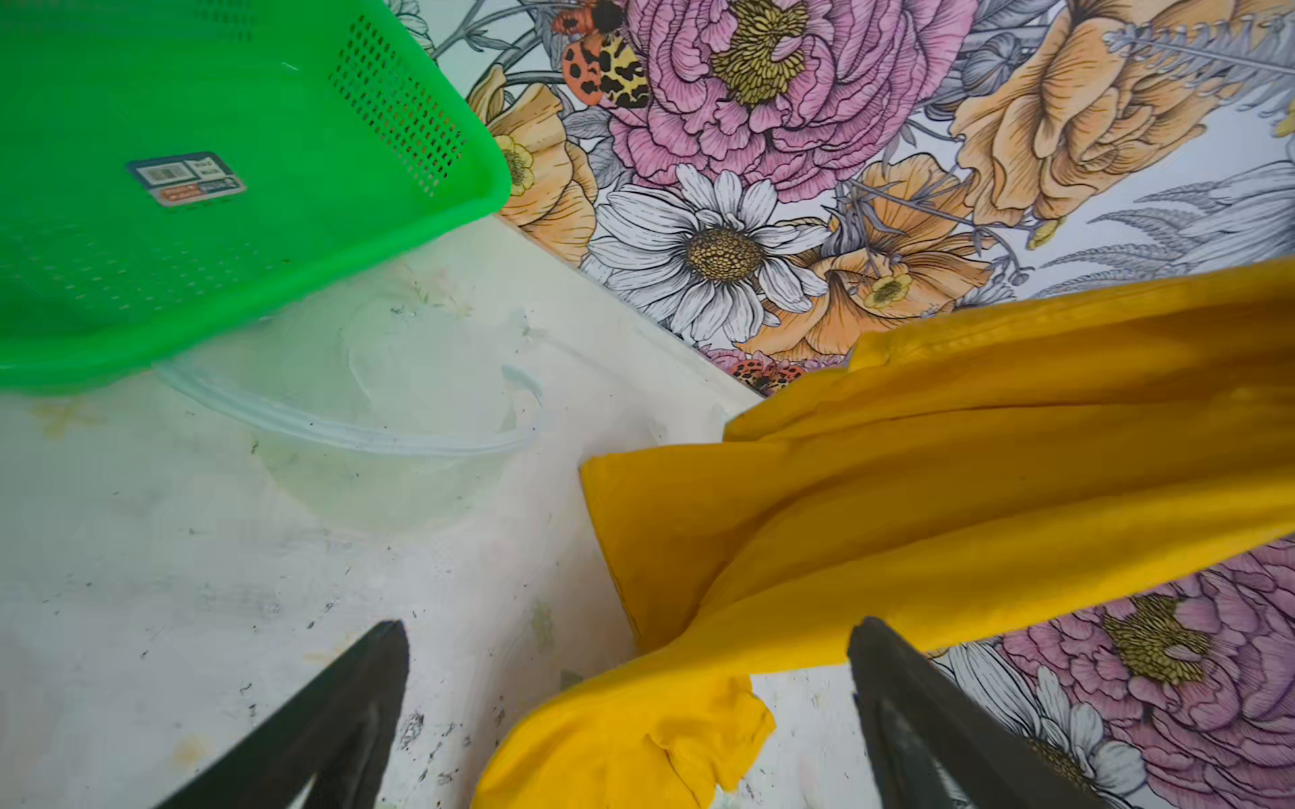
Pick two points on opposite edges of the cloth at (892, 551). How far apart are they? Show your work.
True size ≈ 16.2 cm
Edges: (812, 374), (936, 648)
Size in pixels = √((936 − 812)² + (648 − 374)²) = 301 px
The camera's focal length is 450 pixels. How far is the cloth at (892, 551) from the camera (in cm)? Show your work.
Depth = focal length × true size / size in pixels = 450 × 16.2 / 301 = 24.2 cm
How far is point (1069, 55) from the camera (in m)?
0.441
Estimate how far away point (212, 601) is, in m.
0.242
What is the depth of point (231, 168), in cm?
34.1
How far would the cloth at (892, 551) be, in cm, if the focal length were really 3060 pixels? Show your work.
Depth = focal length × true size / size in pixels = 3060 × 16.2 / 301 = 164.7 cm
